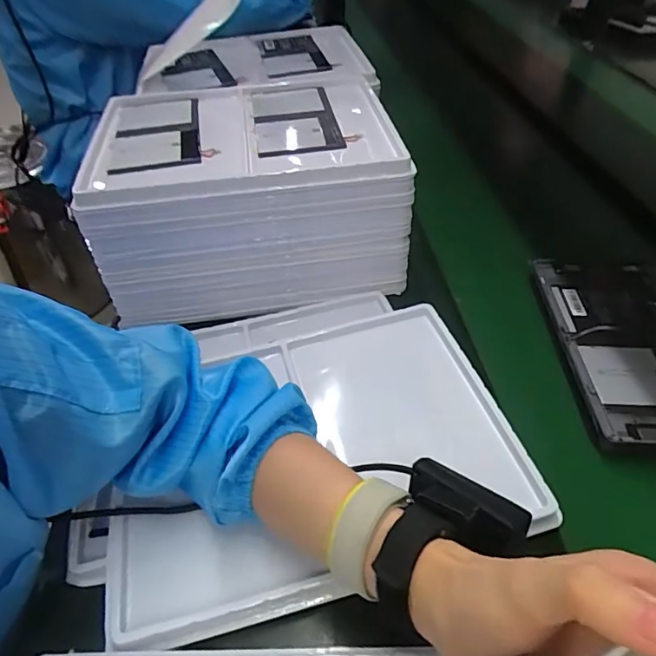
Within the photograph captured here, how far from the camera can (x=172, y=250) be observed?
0.497 metres

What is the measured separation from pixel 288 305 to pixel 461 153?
0.736m

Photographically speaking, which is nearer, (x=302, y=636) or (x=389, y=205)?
(x=302, y=636)

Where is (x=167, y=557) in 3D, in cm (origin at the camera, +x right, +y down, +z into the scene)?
(-11.6, 16.5, 36.1)

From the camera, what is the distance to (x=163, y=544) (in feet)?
1.204

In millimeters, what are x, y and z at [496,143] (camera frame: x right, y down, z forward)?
(360, -394, 1070)

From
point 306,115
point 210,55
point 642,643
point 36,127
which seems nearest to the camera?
point 642,643

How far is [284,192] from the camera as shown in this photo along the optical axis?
0.473 m

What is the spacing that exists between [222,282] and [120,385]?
236 mm

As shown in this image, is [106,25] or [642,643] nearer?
[642,643]

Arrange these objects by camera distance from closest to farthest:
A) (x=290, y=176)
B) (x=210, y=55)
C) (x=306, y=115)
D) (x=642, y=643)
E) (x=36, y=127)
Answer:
1. (x=642, y=643)
2. (x=290, y=176)
3. (x=306, y=115)
4. (x=210, y=55)
5. (x=36, y=127)

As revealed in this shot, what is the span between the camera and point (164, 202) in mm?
458

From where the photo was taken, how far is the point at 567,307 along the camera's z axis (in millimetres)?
537

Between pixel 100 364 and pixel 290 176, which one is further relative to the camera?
pixel 290 176

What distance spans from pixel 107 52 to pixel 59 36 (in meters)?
0.082

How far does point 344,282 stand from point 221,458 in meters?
0.274

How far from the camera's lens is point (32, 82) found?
0.810m

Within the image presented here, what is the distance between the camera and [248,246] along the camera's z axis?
0.512m

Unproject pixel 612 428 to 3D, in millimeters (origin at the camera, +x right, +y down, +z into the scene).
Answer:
(243, 86, 429)

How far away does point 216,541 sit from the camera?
37.1 cm

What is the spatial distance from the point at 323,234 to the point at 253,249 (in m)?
0.073

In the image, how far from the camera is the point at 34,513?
0.984 ft

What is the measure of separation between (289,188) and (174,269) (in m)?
0.146
